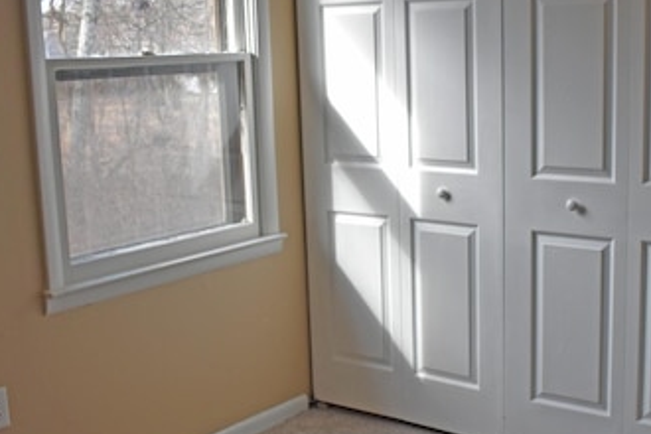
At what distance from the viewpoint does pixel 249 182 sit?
11.8ft

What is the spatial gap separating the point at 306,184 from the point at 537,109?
0.98 meters

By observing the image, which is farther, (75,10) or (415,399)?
(415,399)

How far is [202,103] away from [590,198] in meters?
1.30

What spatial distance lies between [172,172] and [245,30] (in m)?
0.56

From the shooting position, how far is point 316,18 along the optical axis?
360 centimetres

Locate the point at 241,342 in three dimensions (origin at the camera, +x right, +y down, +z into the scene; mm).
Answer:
(-287, 433, 3589)

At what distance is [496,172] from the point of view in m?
3.22

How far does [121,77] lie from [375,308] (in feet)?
3.90

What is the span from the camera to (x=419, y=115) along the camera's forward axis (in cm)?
338

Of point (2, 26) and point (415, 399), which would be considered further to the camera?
point (415, 399)

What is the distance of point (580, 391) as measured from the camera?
10.4 ft

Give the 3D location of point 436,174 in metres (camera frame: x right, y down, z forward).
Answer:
(0.37, -0.14, 3.37)

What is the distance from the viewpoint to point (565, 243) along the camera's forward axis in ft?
10.2

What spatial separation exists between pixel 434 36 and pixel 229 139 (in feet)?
2.57

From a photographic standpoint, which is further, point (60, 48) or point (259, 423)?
point (259, 423)

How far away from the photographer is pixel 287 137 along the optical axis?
3.69 metres

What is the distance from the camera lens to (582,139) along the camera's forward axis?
3012 mm

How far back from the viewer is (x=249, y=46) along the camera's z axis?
3528mm

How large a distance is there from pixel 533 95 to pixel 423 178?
50 cm

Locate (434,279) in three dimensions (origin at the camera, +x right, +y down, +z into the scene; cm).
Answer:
(37, 21, 345)
